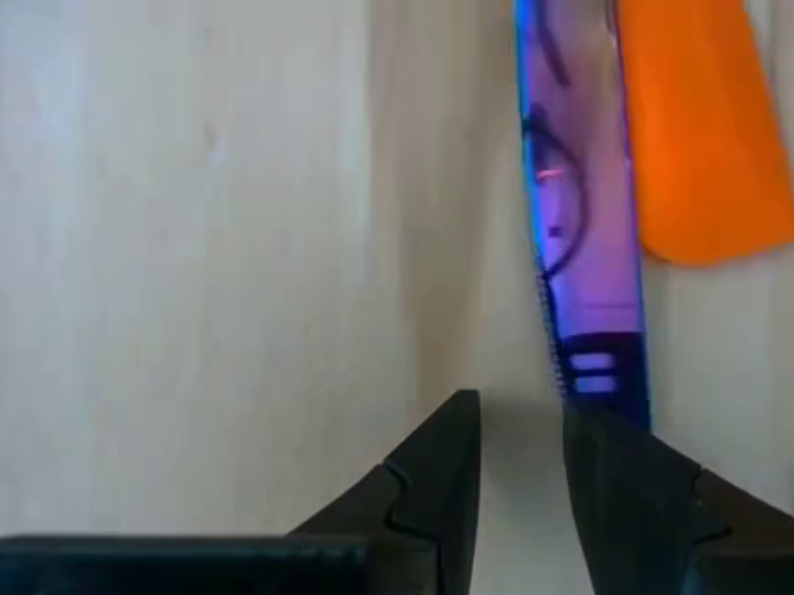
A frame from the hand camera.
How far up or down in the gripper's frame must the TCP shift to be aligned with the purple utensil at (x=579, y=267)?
Up by 2.9 cm.
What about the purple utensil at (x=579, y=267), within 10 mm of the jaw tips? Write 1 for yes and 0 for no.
0
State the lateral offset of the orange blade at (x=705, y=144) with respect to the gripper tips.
Right by 3.5 cm.
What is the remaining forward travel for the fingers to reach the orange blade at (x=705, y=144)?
1.7 cm.
